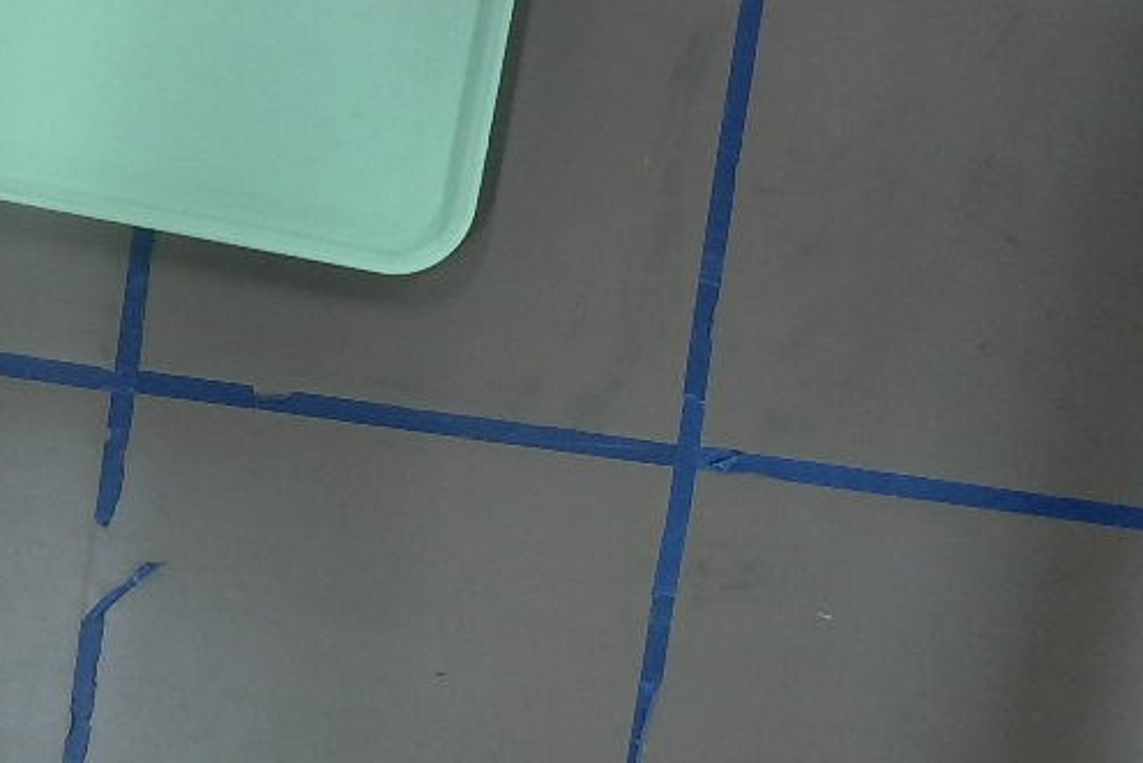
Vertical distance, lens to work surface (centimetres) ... 46.3
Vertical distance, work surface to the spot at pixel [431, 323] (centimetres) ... 0.0
